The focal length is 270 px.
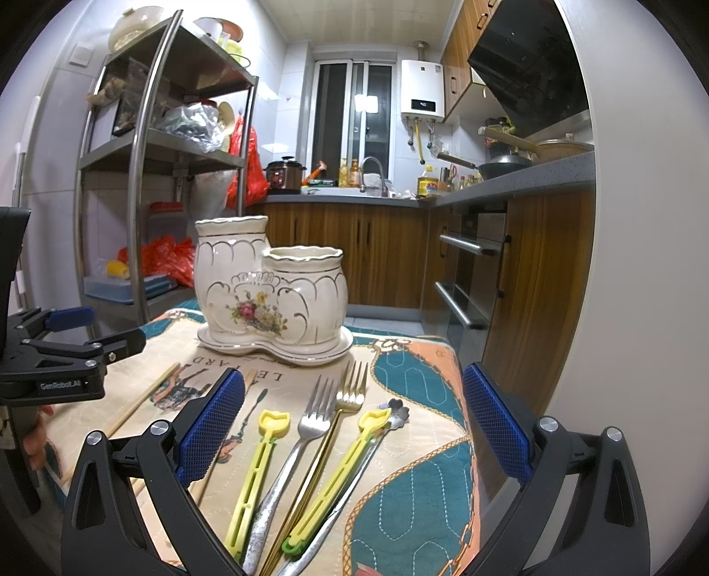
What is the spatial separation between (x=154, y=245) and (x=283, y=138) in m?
1.67

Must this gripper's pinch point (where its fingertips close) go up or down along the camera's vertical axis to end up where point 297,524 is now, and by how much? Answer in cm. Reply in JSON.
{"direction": "down", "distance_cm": 9.2}

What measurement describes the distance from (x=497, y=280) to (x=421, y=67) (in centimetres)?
208.3

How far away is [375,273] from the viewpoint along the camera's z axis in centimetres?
172.0

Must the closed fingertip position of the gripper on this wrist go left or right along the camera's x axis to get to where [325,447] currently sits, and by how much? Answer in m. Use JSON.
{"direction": "left", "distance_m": 0.023}

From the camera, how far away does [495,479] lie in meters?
0.44

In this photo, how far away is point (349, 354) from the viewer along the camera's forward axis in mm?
312

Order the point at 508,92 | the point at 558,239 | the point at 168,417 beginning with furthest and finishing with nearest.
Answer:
the point at 508,92 → the point at 558,239 → the point at 168,417

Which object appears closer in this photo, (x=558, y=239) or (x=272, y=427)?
(x=272, y=427)

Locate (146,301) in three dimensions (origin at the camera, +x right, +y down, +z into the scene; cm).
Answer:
(-50.3, 2.0, 51.8)

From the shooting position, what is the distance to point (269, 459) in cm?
15.4

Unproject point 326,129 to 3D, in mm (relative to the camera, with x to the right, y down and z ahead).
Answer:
(-253, -1454, 2119)

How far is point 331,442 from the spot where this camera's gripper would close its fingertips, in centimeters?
8.9

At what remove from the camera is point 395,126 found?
195.9cm

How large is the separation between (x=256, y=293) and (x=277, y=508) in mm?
191

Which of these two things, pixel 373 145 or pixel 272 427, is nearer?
pixel 272 427

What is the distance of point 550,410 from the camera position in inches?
8.41

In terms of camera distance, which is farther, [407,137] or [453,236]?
[407,137]

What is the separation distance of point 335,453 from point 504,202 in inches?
25.95

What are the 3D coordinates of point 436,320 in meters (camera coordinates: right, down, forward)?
(0.398, 0.134, 1.294)

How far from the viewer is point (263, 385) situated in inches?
9.49

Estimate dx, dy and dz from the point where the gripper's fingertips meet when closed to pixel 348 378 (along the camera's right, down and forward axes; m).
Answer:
(-0.007, 0.049, 0.135)

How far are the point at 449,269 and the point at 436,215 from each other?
44.5 centimetres

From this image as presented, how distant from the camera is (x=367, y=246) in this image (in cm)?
167.8

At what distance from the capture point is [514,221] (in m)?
0.53

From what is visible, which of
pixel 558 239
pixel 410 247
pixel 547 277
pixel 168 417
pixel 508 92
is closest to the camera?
pixel 168 417

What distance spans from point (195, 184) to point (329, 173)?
1.45 meters
